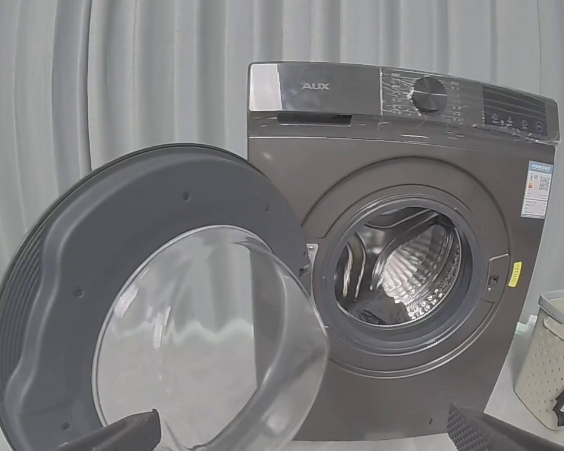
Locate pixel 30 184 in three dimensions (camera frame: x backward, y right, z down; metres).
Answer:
(-1.034, -1.005, -0.187)

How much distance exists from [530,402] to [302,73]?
1.08m

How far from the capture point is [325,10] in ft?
2.93

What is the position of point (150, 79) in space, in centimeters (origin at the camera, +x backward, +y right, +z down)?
(-97.1, -45.1, -50.8)

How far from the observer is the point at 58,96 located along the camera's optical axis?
0.95m

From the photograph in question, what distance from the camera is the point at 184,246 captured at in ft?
0.97

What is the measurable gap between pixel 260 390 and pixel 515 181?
59.0cm

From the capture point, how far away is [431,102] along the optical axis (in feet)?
1.48

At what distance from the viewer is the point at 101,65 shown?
93.1 centimetres

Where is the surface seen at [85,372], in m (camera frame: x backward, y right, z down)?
(-0.215, -0.169, 0.121)

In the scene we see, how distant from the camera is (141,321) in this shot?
256mm

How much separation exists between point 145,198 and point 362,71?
1.316ft

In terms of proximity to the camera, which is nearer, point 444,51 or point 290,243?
point 290,243

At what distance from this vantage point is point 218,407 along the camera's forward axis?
0.37 meters

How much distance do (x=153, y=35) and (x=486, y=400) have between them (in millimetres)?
1490

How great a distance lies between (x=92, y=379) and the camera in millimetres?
221

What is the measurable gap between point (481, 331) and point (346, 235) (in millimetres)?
383

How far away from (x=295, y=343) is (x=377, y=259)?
0.50 m

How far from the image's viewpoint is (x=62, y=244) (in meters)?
0.20

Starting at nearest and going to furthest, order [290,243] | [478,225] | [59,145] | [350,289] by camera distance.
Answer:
1. [290,243]
2. [478,225]
3. [350,289]
4. [59,145]

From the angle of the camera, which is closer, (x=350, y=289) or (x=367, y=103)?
(x=367, y=103)

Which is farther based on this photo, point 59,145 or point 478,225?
point 59,145

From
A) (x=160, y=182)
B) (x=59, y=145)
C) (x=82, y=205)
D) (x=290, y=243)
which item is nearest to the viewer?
(x=82, y=205)
